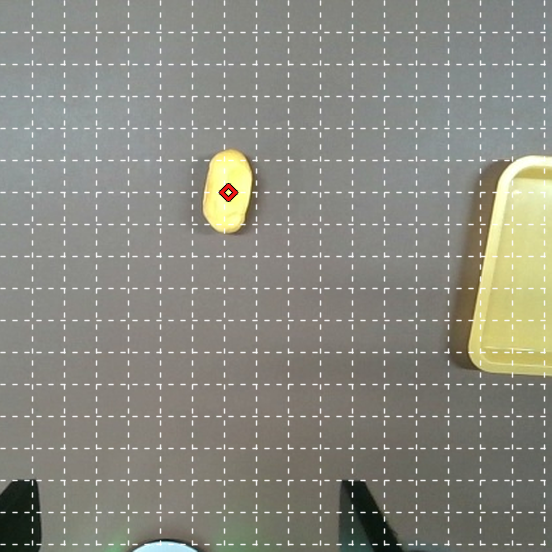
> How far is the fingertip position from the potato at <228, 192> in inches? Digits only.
17.6
